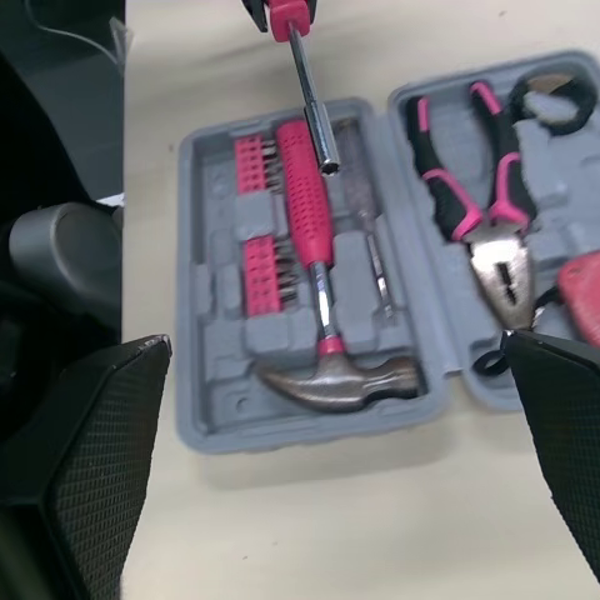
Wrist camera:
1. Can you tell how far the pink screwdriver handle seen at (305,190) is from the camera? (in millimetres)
267 millimetres
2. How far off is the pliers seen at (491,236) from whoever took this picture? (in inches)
9.3 inches
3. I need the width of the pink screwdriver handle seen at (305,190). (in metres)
0.022 metres
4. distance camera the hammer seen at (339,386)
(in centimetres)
21.8 centimetres
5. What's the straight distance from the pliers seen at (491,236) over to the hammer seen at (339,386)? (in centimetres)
10.4 centimetres
